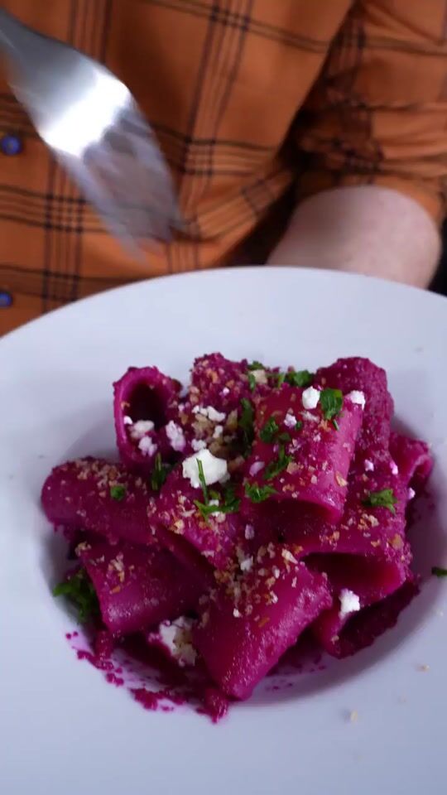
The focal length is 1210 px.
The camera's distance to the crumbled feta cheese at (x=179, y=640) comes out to 42 centimetres.
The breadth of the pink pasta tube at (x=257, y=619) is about 3 centimetres.
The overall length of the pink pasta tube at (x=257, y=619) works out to 5 centimetres.
